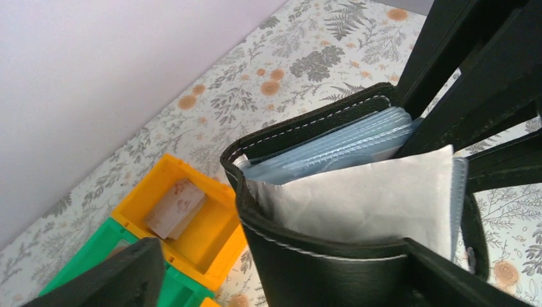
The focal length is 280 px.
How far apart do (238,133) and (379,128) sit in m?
0.447

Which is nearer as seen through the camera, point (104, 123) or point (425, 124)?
point (425, 124)

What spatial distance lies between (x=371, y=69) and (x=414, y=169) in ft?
1.795

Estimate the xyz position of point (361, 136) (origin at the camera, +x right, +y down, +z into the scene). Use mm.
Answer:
(33, -6, 102)

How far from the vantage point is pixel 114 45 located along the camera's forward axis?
0.454 meters

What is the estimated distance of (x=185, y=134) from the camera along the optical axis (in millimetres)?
550

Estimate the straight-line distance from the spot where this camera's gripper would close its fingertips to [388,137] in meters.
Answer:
0.057

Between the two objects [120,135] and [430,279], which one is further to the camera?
[120,135]

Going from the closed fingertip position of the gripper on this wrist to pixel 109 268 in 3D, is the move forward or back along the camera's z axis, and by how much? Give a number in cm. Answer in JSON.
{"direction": "back", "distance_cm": 2.6}

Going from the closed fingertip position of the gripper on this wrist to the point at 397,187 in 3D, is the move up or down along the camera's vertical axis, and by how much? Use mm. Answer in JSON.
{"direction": "up", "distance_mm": 24}

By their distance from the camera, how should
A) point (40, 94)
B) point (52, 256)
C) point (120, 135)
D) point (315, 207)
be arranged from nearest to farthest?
point (315, 207) < point (40, 94) < point (52, 256) < point (120, 135)

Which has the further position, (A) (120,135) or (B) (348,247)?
(A) (120,135)

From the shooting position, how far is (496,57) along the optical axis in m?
0.076

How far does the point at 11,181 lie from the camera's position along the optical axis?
43.6 centimetres

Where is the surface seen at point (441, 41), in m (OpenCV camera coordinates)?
(0.057, -0.037, 0.092)

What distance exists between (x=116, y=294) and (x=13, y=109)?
472mm

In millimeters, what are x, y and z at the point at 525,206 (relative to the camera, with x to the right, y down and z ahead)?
(369, 79, 400)

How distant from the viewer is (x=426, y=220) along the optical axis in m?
0.085

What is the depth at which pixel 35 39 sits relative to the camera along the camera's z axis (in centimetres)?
37.1

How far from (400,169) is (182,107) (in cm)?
56.2

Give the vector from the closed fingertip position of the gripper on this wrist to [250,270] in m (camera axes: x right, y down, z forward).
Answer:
(-0.033, 0.138, 0.308)

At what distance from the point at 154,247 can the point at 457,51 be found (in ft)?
0.387

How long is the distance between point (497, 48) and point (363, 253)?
0.221ft

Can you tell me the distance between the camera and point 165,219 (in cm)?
42.8

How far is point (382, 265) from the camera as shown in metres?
0.074

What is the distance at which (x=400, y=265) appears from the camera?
3.01 inches

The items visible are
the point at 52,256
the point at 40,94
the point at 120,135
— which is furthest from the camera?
the point at 120,135
